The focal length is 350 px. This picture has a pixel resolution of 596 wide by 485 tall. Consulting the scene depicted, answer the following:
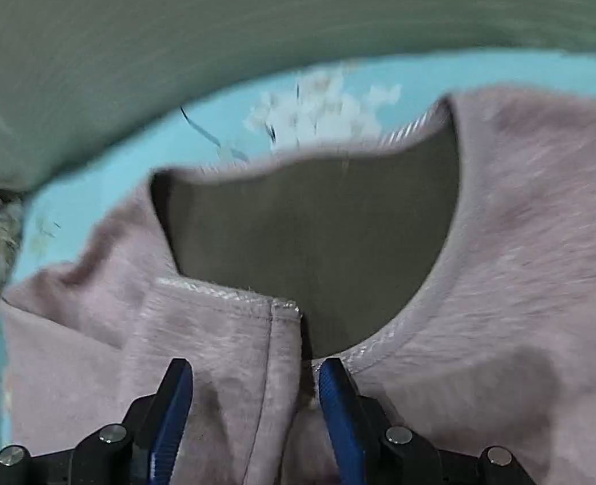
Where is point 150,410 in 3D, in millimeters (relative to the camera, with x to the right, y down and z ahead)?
(-39, 45, 81)

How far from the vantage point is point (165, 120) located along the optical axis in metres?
0.217

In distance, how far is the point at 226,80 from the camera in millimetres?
182

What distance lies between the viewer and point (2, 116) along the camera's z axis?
0.723ft

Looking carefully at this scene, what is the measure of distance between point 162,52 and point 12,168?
0.289 meters

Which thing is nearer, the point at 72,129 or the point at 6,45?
the point at 6,45

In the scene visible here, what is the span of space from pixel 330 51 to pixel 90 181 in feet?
0.694

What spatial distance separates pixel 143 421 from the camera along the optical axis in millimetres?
77

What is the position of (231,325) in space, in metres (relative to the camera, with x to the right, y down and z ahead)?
(-0.024, 0.030, 0.123)

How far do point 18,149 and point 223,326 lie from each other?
1.057 feet

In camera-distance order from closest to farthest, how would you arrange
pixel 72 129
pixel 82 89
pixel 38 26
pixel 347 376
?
1. pixel 347 376
2. pixel 38 26
3. pixel 82 89
4. pixel 72 129

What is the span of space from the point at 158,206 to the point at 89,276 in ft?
0.208

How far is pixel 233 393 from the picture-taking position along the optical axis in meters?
0.111

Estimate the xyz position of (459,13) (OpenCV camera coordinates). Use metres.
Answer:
(0.074, -0.101, 0.118)

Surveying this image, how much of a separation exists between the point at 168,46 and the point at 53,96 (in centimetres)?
12.0

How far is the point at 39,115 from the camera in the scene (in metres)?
0.221

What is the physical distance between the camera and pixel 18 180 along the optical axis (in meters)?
0.330

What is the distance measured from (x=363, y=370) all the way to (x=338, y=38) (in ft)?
0.469

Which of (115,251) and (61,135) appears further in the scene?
(61,135)

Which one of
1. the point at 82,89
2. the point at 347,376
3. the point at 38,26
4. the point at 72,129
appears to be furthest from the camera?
the point at 72,129

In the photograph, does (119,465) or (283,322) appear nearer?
(119,465)

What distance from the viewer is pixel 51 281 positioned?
0.600 feet

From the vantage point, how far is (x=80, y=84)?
19.2 centimetres
